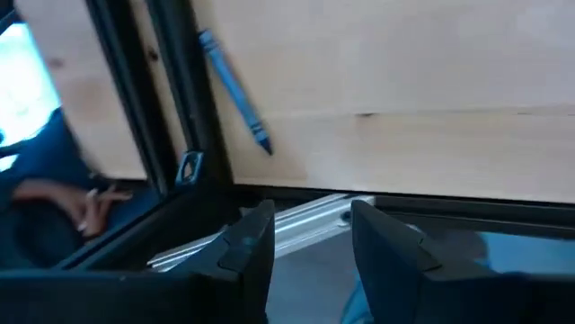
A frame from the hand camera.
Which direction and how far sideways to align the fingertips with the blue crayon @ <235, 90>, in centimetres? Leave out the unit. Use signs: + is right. -4.7
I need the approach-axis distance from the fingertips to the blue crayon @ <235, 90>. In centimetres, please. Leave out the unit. 10.5
